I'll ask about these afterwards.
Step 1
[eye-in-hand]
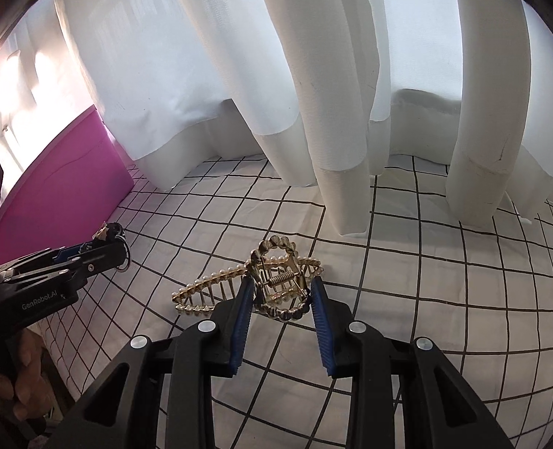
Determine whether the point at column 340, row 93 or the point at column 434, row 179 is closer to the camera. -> the point at column 340, row 93
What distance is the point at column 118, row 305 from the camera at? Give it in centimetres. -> roughly 20.0 centimeters
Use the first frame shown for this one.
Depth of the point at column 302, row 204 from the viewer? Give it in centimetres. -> roughly 22.6 centimeters
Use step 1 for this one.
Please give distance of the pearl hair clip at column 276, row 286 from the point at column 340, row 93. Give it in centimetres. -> roughly 11.6 centimeters
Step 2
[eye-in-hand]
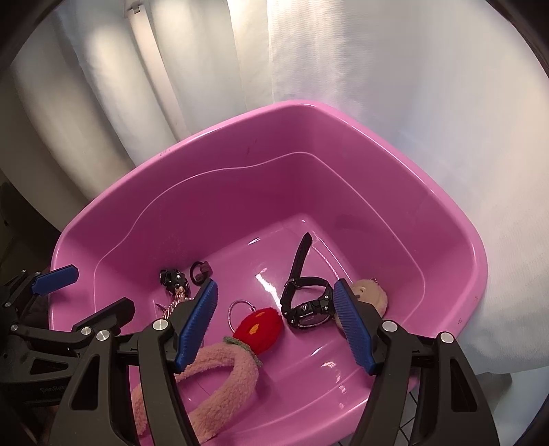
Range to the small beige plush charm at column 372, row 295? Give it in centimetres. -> roughly 20.2 centimeters
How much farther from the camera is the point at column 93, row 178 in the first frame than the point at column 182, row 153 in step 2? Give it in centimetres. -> 9.5 centimeters
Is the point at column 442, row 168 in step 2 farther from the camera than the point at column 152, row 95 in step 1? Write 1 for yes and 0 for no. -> 0
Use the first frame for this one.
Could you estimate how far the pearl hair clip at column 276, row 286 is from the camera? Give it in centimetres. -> roughly 12.2 centimeters
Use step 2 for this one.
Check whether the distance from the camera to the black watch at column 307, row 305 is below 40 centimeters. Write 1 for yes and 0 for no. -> 1
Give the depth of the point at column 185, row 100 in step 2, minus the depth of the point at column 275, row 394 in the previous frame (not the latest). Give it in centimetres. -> 18.5 centimeters
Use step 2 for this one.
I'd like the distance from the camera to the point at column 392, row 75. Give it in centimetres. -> roughly 11.8 centimeters
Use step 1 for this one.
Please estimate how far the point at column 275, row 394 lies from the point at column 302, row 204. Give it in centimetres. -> roughly 17.3 centimeters
